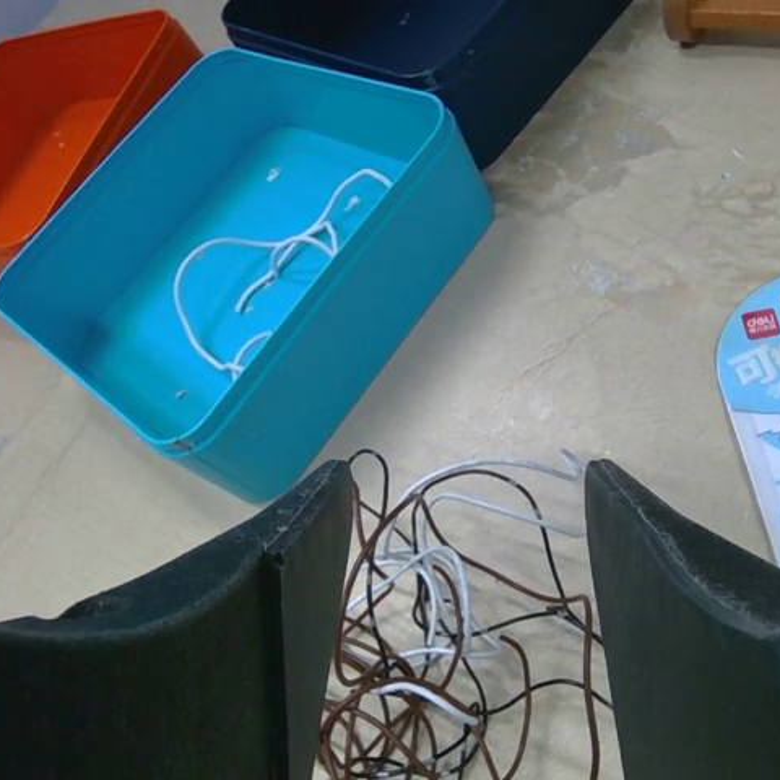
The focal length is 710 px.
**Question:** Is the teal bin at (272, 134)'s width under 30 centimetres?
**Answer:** yes

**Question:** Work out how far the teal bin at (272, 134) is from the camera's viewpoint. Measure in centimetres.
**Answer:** The depth is 42.1 centimetres.

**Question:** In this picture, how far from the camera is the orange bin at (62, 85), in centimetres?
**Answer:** Around 51.5 centimetres.

